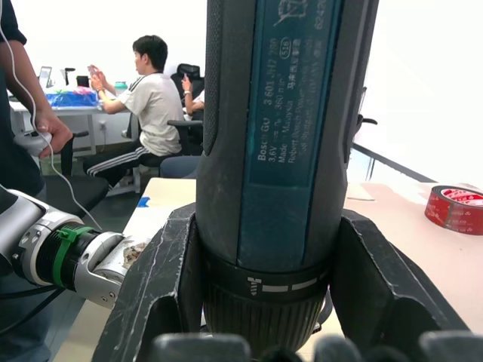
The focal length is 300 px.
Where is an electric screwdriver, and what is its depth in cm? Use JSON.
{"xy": [285, 75], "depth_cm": 5.7}
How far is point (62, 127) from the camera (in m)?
0.743
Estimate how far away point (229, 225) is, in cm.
6.7
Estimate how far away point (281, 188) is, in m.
0.063
